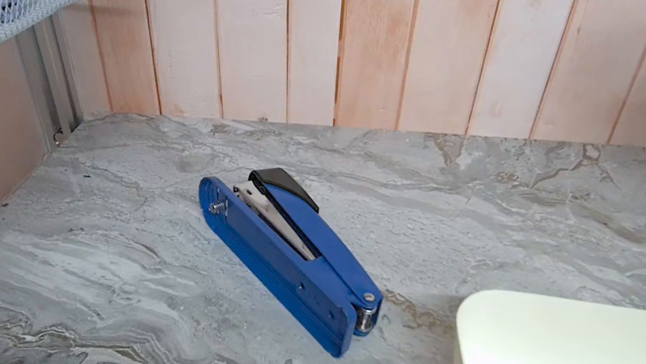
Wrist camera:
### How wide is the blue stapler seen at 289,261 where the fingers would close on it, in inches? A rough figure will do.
2 in, roughly.

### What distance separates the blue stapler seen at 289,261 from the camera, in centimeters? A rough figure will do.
Estimated at 26 cm.

